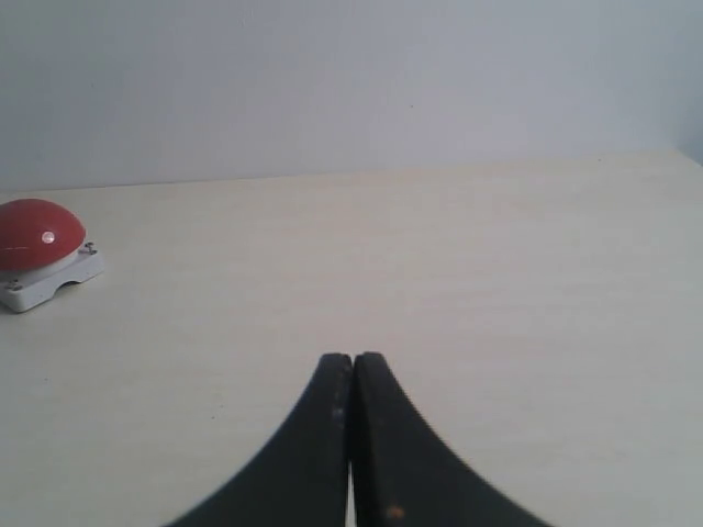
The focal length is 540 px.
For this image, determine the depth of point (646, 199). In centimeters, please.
59.6 cm
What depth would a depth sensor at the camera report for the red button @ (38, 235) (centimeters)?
46.5 cm
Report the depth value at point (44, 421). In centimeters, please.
36.5 cm
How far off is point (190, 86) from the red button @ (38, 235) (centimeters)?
25.1 cm
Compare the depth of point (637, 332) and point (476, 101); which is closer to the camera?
point (637, 332)
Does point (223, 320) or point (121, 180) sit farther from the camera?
point (121, 180)
